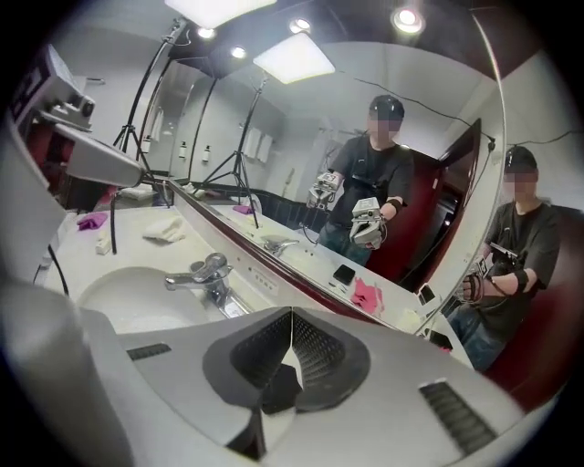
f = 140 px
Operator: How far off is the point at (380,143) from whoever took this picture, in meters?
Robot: Approximately 0.553 m.
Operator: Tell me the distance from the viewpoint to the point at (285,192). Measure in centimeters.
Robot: Roughly 193.1 cm.
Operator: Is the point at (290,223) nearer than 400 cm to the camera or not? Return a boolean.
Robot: True
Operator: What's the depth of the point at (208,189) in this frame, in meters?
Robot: I'd estimate 1.353 m.
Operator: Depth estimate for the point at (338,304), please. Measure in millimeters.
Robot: Close to 257 mm.
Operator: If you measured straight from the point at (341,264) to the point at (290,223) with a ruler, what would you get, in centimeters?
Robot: They're about 148.0 cm apart.
